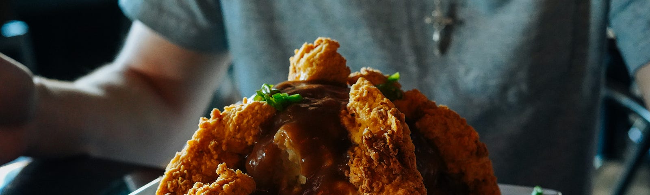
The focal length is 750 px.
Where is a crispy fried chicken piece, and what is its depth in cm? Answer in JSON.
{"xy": [318, 62], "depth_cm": 43.2}
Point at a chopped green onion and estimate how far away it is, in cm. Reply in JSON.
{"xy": [276, 97], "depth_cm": 40.2}
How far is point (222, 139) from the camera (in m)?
0.401
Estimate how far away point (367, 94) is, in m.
0.393
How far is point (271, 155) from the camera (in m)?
0.388
